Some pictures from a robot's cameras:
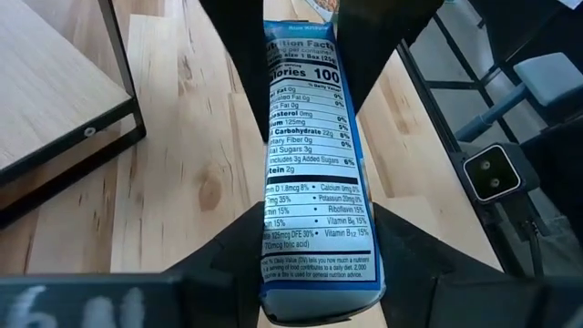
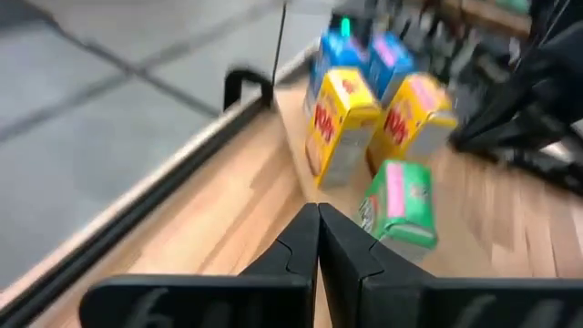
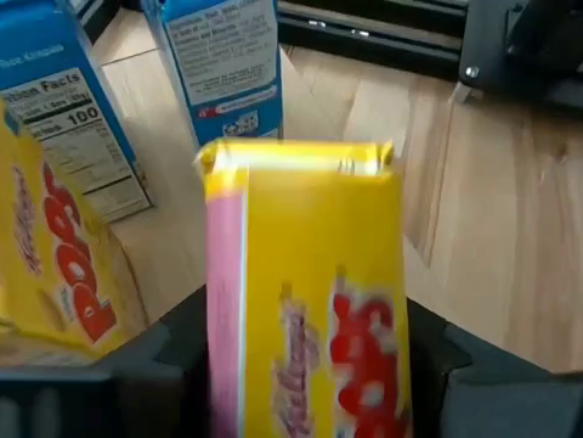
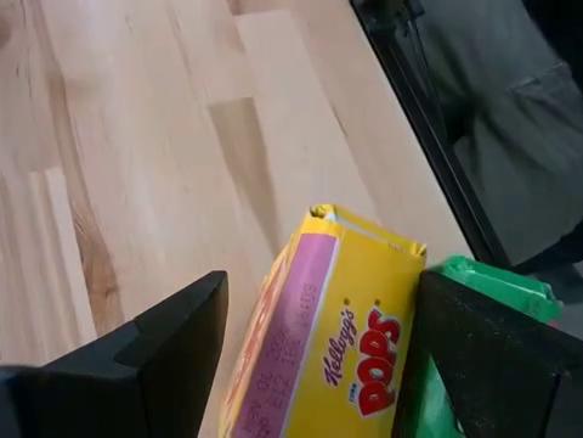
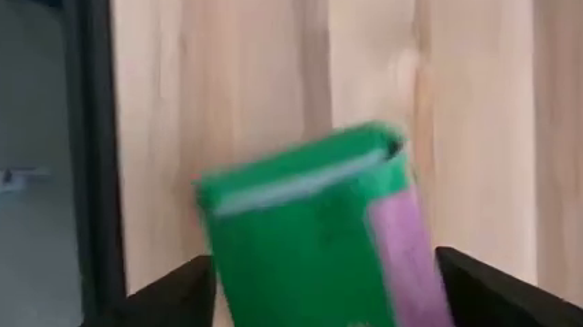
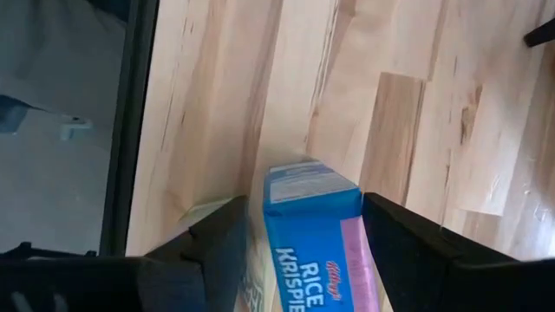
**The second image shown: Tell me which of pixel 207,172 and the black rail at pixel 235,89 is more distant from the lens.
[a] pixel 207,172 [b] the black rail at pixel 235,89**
b

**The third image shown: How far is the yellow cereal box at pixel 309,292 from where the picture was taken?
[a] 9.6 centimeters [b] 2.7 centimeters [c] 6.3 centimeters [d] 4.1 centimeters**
c

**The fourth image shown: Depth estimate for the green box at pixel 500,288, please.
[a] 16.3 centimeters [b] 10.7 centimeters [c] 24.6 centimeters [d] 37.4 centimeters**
b

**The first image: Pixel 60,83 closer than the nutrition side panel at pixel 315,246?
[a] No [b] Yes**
a

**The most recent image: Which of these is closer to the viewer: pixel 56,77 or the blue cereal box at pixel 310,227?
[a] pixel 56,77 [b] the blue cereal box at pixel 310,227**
b

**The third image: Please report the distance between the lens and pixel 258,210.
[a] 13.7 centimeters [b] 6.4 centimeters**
b

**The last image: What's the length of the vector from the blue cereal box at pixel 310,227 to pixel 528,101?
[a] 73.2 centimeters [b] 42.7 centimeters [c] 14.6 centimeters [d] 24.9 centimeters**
d

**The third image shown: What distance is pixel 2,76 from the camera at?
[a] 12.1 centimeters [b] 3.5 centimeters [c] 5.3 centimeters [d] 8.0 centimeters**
a

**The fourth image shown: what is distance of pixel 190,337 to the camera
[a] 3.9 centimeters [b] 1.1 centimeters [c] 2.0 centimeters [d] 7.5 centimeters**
d

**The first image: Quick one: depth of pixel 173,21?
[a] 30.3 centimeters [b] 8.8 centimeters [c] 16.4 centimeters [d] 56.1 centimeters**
a

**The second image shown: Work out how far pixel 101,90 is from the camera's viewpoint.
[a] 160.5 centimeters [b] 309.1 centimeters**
a

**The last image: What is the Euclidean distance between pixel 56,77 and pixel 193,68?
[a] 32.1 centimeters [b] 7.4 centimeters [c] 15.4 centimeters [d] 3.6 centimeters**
a

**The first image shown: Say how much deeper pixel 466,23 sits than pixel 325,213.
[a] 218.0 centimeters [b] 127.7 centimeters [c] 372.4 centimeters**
a

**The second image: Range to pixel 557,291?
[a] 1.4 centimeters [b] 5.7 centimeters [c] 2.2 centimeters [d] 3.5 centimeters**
d

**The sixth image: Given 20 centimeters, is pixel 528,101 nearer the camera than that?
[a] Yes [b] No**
b

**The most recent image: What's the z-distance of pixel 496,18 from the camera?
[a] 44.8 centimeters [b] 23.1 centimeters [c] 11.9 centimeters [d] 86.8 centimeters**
b

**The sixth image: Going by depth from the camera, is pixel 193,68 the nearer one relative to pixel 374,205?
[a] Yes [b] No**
b

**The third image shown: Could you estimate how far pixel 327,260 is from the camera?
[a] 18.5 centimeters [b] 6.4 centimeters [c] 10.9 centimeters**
b

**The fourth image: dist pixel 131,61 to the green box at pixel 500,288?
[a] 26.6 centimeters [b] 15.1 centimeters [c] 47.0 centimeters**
a

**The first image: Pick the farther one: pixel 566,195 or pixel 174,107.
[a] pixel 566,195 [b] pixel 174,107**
a

